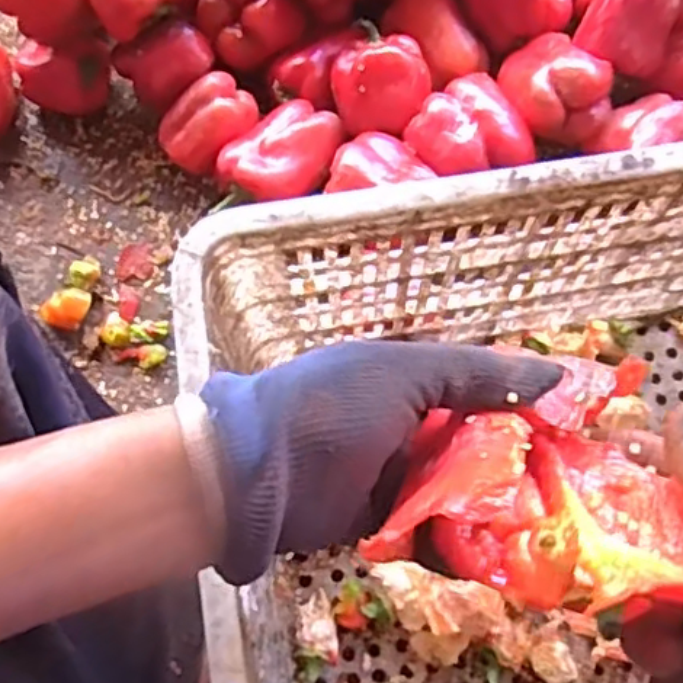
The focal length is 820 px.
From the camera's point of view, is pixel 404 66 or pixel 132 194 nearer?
pixel 404 66

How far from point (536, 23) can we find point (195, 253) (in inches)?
18.21

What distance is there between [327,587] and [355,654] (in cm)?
5.4

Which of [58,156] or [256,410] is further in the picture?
[58,156]

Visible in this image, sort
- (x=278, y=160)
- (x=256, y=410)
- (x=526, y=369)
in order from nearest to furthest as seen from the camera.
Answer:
(x=256, y=410)
(x=526, y=369)
(x=278, y=160)

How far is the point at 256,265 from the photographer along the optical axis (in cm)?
49.9

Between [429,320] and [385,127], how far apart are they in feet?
0.618

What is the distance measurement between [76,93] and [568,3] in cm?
47.7

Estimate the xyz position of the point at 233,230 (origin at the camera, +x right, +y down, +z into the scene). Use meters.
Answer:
(-0.060, -0.062, 0.452)

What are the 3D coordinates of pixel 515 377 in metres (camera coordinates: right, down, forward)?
(0.071, 0.015, 0.338)

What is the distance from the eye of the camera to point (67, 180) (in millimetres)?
797

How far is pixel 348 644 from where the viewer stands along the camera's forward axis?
64.6 centimetres

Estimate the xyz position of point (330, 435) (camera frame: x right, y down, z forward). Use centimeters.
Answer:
(-0.4, 3.5, 30.4)

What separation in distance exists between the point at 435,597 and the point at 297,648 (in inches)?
4.43

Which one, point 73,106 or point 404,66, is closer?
point 404,66

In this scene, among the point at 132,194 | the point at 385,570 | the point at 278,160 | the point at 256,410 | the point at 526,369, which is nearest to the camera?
the point at 256,410

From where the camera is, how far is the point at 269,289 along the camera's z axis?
53.8 centimetres

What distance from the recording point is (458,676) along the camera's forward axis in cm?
63.9

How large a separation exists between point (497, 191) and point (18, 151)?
1.820 ft

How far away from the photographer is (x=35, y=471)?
290 mm

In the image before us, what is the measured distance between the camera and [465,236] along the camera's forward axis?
501mm

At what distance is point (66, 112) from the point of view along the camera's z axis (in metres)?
0.806

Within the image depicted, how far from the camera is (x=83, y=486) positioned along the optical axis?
291mm
